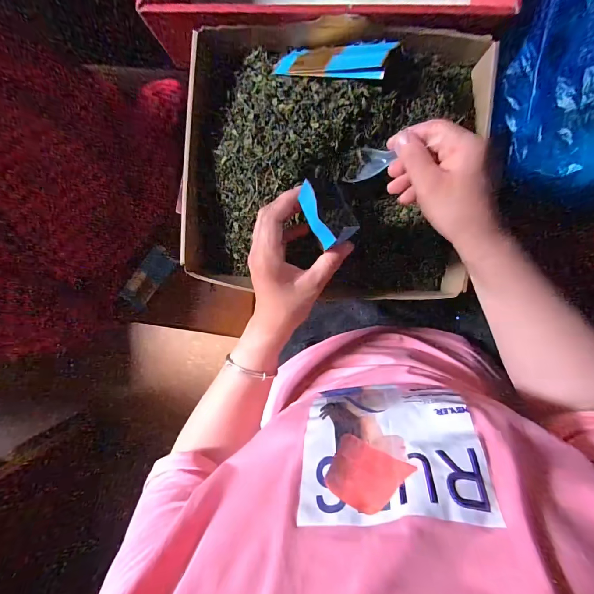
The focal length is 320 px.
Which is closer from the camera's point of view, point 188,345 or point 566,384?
point 566,384

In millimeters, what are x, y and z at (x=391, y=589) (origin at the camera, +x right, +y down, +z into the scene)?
(50, 154, 169)

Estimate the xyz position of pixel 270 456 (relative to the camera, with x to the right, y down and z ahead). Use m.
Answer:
(-0.022, 0.130, 0.262)

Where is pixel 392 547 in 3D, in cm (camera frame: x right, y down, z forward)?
(5.5, 14.3, 18.3)

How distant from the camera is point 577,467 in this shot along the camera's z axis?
21.4 cm

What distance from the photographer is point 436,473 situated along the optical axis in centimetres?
21.2

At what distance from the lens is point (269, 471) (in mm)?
249

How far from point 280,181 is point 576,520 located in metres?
0.349

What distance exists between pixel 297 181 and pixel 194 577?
1.101ft

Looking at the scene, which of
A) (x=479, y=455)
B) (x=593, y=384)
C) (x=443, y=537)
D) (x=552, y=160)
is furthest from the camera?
(x=552, y=160)

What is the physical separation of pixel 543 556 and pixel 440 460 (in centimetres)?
6.4

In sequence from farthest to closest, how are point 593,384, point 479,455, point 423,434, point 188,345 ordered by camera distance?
point 188,345 > point 593,384 > point 423,434 > point 479,455

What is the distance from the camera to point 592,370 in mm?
275

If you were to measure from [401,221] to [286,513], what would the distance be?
0.330 meters

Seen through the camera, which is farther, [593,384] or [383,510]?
[593,384]

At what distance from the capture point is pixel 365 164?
1.145 feet

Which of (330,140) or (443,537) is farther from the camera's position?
(330,140)

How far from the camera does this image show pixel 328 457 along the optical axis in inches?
9.61

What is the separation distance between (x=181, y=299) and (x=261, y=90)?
45.1 cm

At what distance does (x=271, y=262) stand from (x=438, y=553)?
9.32 inches

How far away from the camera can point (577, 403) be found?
290 millimetres

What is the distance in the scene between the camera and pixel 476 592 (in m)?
0.166

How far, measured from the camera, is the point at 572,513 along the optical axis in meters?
0.189
